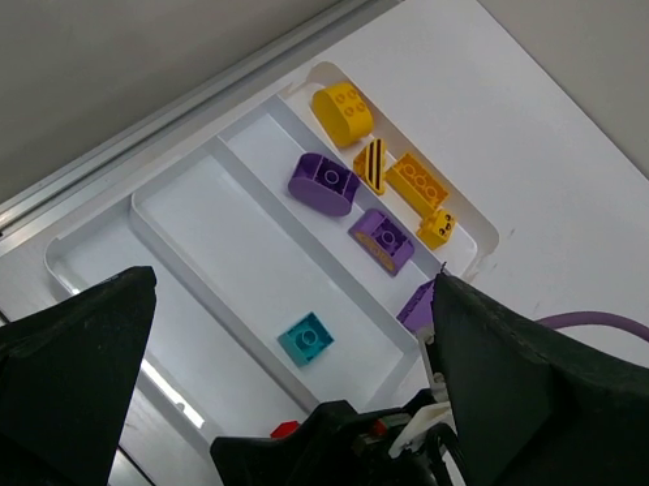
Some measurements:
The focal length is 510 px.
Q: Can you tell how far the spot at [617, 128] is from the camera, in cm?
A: 71cm
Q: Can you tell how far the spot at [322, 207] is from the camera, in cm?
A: 48cm
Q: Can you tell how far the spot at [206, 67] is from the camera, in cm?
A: 52cm
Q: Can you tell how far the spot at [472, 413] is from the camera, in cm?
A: 11cm
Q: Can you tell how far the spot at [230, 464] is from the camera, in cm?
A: 31cm
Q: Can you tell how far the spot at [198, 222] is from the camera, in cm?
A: 44cm
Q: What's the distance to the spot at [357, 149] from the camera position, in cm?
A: 53cm
